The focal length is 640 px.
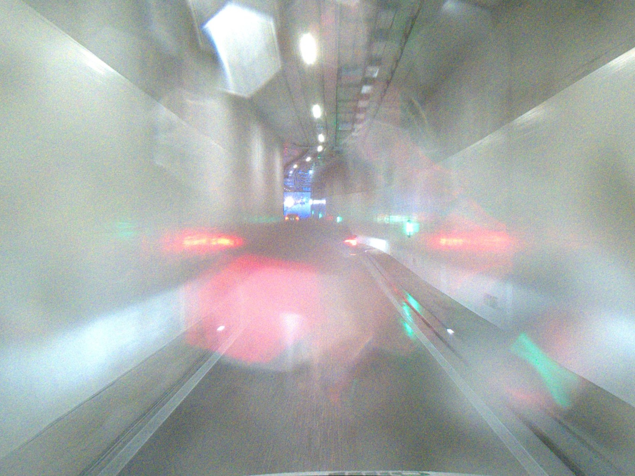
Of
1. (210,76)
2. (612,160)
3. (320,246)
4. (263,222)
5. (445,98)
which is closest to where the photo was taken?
(612,160)

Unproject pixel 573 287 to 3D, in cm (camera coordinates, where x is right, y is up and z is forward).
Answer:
(285, -53, 701)

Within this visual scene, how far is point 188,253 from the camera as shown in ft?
31.9

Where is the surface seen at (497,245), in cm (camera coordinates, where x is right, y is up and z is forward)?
(292, -11, 1031)

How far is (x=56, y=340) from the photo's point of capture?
4998mm

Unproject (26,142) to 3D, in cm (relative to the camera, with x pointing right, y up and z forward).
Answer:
(-204, 64, 460)

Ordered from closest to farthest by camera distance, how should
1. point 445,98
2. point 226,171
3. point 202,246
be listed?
point 202,246 < point 226,171 < point 445,98

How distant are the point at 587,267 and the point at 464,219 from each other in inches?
256

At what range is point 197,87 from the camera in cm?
1050

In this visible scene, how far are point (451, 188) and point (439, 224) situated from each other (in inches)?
76.2

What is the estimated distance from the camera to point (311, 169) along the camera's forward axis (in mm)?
49307

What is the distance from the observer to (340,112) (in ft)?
66.1

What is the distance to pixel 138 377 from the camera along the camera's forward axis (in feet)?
22.4

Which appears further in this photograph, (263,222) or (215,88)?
(263,222)

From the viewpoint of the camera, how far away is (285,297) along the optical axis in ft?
48.3

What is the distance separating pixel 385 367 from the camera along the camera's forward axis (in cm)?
745

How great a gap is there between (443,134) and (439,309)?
473 centimetres

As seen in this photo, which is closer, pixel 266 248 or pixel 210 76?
pixel 210 76

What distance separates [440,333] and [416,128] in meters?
11.3

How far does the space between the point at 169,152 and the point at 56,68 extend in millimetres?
3533

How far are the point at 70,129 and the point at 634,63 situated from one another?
487 cm

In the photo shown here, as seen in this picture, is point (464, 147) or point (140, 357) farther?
point (464, 147)

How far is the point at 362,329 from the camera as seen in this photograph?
33.6ft
